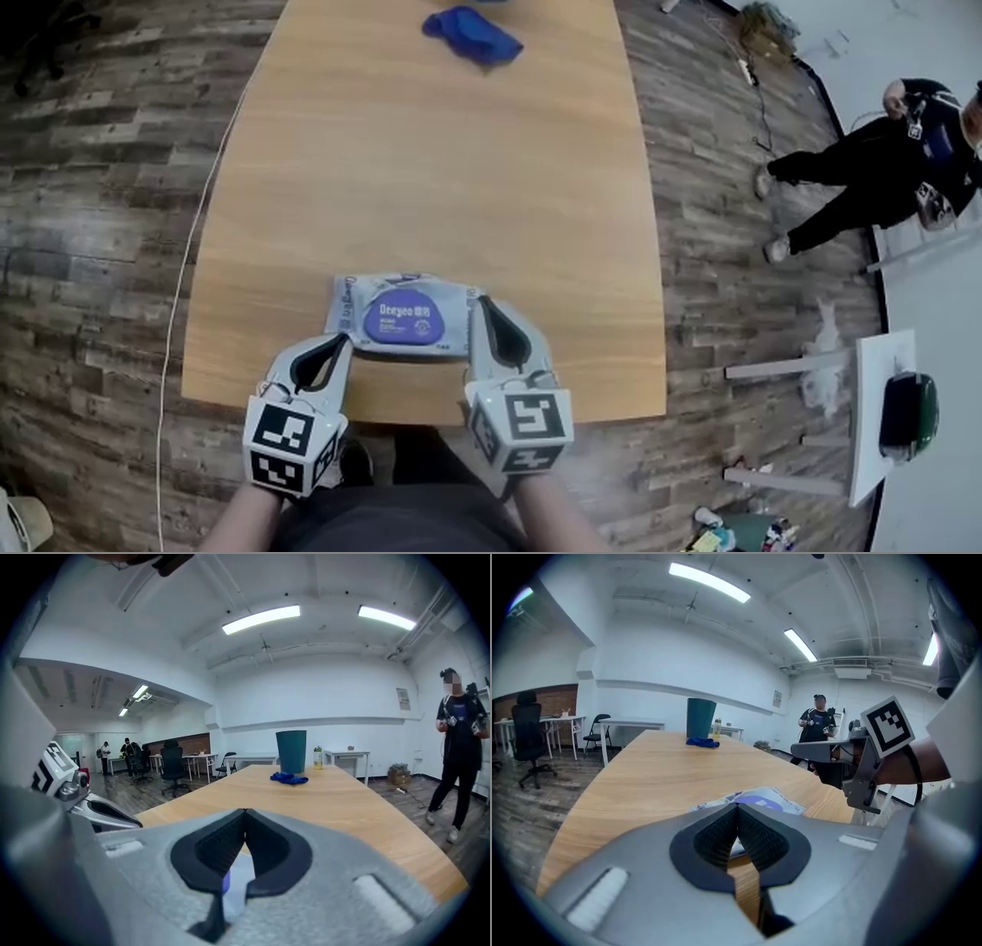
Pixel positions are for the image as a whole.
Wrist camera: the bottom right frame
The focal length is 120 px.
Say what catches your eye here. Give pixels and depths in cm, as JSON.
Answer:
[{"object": "pack", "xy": [756, 800], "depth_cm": 21.1}]

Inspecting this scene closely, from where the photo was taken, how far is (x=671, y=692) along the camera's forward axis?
7.245ft

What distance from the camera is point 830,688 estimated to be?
286.2 centimetres

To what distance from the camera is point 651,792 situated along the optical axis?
0.695 feet

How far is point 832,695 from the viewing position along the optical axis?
283.2 centimetres

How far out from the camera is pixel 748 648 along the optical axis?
8.796 ft

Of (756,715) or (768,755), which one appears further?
(756,715)

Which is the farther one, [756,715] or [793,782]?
[756,715]

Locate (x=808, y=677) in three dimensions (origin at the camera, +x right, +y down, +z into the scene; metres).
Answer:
(2.636, -2.518, 3.397)

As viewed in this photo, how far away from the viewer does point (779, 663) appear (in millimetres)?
3212

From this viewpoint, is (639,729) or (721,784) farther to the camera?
(639,729)

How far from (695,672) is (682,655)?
48.9cm

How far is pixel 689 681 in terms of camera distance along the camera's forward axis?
2.265 meters

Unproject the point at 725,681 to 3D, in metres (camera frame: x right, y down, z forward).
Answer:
(-0.270, -1.653, 2.705)

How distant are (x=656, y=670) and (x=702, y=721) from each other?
2232 millimetres

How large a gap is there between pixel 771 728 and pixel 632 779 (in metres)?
4.341

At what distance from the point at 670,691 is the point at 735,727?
1961 mm

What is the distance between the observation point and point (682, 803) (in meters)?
0.209
